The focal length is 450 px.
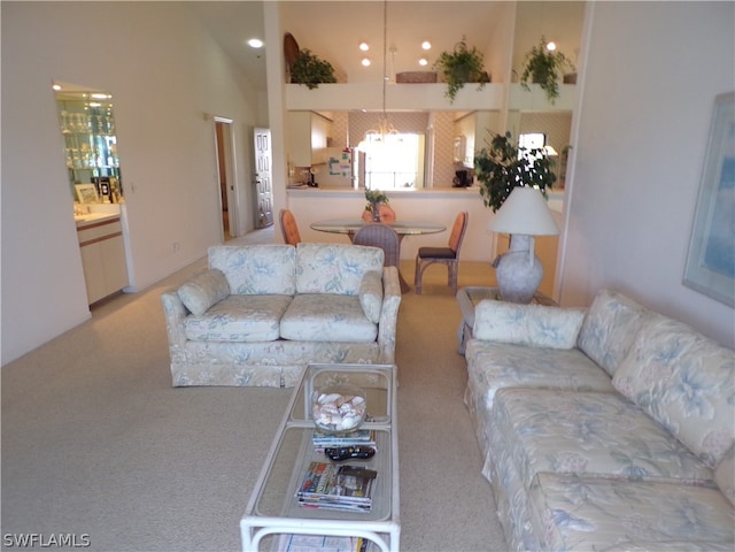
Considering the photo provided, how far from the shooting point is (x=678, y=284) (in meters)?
2.24

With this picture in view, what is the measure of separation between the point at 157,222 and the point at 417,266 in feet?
10.1

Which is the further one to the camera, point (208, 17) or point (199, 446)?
point (208, 17)

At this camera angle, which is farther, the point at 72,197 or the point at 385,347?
the point at 72,197

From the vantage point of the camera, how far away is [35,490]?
1987 millimetres

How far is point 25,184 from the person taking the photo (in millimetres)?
3326

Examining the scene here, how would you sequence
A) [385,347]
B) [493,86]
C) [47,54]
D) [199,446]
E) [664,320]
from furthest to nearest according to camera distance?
[493,86]
[47,54]
[385,347]
[199,446]
[664,320]

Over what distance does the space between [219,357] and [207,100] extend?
5051 mm

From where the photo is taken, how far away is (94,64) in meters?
4.11

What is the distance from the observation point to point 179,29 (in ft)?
18.4

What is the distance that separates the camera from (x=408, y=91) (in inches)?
230

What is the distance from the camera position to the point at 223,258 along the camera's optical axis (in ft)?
10.7

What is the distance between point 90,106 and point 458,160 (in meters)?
5.58

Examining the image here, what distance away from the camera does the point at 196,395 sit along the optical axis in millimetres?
2785

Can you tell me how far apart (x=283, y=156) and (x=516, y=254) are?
369 cm

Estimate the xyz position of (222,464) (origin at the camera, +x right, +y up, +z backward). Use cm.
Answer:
(-69, -90, -216)

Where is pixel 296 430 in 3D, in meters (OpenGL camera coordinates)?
(-0.35, -0.76, -2.21)

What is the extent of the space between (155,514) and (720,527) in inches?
77.2

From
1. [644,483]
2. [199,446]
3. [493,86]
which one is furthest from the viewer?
[493,86]

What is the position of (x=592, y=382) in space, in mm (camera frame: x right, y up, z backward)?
(1018, -482, -2049)

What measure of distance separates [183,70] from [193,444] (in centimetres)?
512

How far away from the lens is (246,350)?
2.79 meters

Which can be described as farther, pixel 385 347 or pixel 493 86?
pixel 493 86
